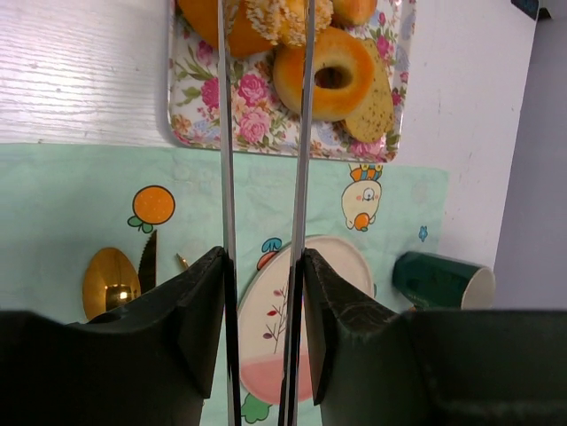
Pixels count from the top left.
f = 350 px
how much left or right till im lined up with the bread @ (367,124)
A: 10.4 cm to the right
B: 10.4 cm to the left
A
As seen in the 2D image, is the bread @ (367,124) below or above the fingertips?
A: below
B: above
B
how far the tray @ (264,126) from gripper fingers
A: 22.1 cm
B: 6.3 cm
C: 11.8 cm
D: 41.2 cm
A
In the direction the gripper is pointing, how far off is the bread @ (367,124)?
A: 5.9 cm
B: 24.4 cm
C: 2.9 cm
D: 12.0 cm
B
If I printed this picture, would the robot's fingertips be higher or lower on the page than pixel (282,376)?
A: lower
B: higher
B
